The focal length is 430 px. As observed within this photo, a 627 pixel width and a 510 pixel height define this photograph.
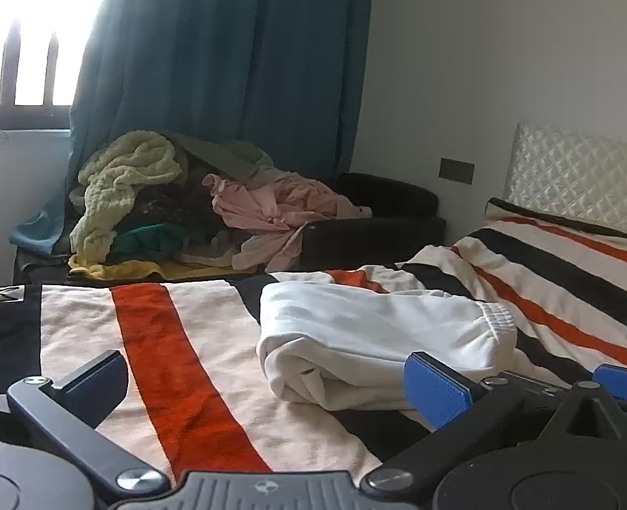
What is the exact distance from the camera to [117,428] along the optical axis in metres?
0.42

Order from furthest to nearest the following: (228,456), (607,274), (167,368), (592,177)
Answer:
(592,177), (607,274), (167,368), (228,456)

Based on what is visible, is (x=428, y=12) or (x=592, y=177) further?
(x=428, y=12)

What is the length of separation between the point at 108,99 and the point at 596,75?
182.6 centimetres

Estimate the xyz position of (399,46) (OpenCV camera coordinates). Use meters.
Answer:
(0.438, -1.010, 1.899)

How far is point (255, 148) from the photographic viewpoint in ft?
5.84

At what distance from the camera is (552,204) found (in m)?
1.34

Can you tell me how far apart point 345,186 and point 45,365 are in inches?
71.16

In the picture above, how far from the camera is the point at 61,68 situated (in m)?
1.50

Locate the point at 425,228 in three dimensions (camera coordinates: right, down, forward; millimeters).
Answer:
(466, -108, 1742)

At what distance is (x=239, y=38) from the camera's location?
1.75 meters

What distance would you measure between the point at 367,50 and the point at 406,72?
0.32 meters

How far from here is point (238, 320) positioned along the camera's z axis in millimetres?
728

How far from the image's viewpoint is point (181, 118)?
5.592 ft

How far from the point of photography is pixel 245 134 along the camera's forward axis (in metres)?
1.92

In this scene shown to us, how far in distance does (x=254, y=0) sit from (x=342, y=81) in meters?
0.64

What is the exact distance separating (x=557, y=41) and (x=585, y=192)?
567 mm

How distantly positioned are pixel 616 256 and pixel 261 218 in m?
1.17

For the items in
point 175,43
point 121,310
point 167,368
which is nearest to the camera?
point 167,368

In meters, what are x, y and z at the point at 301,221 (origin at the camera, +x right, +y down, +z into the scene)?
(-0.041, -0.119, 1.537)

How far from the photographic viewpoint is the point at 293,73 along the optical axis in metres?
1.96

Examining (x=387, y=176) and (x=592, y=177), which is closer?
(x=592, y=177)

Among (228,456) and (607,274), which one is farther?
(607,274)
